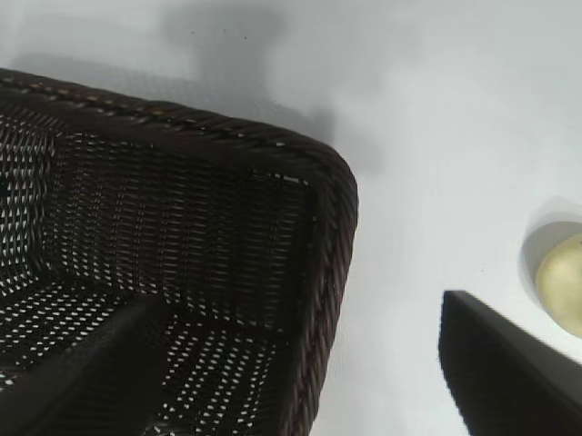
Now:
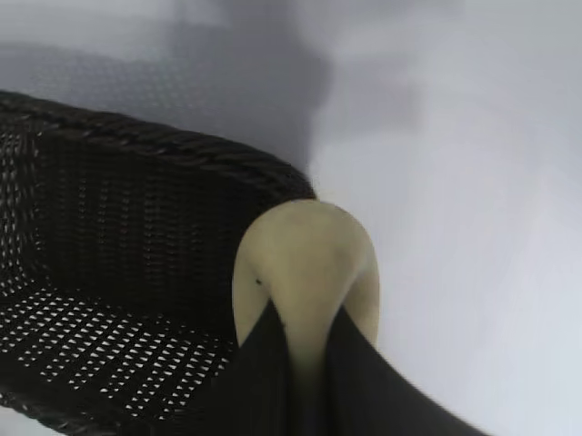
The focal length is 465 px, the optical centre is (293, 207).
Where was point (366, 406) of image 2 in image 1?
on the gripper
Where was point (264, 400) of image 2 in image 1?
on the gripper
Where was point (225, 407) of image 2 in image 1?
on the gripper
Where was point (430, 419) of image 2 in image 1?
on the gripper
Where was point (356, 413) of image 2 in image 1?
on the gripper
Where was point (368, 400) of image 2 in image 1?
on the gripper
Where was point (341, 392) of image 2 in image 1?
on the gripper
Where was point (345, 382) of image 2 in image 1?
on the gripper
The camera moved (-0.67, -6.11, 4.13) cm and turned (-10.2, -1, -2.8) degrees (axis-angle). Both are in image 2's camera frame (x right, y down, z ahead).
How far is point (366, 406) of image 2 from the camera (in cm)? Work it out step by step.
In image 1: it moves with the camera, so can't triangulate
Depth ≈ 7.0 cm
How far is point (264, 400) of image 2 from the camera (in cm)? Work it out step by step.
In image 1: it moves with the camera, so can't triangulate
Depth ≈ 7.3 cm
